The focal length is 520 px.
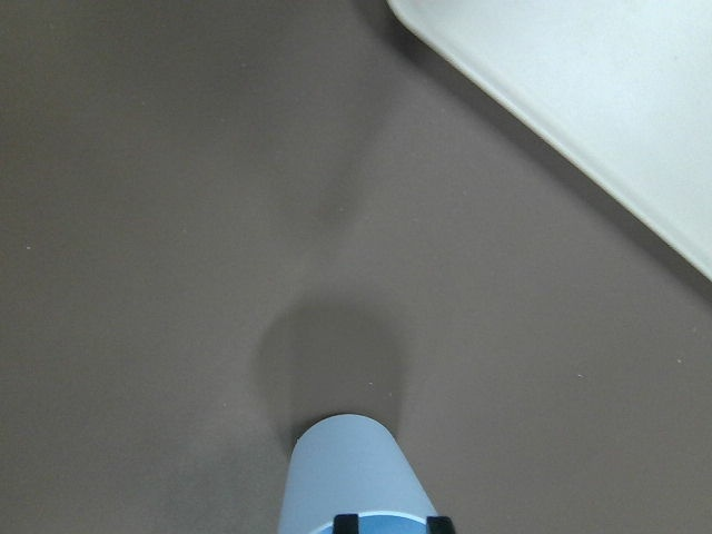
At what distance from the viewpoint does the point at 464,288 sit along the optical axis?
261 mm

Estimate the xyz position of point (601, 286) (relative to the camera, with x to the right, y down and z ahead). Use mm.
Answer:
(129, 9, 272)

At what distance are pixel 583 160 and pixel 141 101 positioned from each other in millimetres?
201

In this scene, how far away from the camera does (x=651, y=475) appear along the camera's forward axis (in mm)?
317

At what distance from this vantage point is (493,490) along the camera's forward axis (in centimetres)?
30.1

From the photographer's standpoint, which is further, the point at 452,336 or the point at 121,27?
the point at 452,336

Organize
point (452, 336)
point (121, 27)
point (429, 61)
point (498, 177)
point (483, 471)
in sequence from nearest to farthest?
1. point (121, 27)
2. point (429, 61)
3. point (498, 177)
4. point (452, 336)
5. point (483, 471)

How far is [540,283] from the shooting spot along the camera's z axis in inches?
10.47

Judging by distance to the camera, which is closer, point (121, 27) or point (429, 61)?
point (121, 27)

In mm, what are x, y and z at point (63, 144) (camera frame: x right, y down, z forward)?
(-121, -52, 214)

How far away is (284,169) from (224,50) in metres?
0.054

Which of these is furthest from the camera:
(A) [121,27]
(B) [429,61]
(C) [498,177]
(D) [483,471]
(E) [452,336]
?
(D) [483,471]

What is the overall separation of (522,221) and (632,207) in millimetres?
58

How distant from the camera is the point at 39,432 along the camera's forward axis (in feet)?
0.816

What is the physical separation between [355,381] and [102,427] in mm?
126

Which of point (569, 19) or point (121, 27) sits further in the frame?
point (569, 19)

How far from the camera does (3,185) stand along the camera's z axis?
0.705 feet

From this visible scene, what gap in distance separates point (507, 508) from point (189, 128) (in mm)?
273

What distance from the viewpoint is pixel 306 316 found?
9.93 inches

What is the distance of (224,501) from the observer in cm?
27.6

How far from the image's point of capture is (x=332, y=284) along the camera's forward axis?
0.818 feet

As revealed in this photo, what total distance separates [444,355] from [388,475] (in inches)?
2.97

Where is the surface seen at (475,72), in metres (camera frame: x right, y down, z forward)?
(0.052, -0.087, 0.227)
